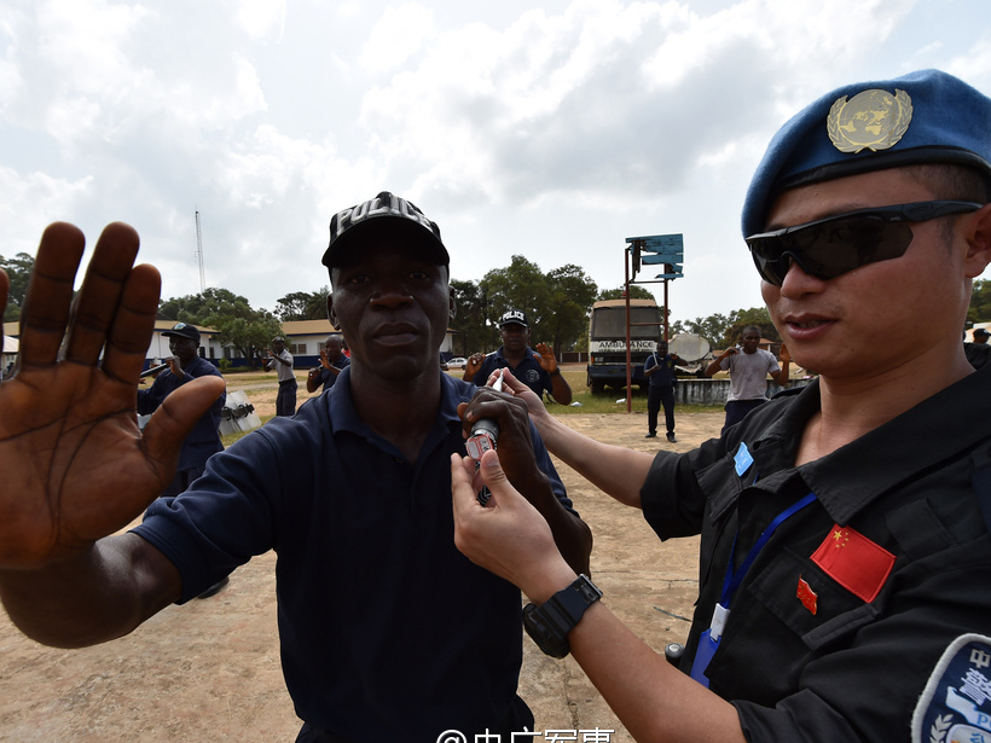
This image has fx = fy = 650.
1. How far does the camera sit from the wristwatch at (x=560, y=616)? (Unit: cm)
I'd estimate 40.0 cm.
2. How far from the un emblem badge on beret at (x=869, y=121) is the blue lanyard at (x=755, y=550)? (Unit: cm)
Best guess: 29.2 cm.
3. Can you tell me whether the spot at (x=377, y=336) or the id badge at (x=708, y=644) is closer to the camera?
The id badge at (x=708, y=644), by the look of it.
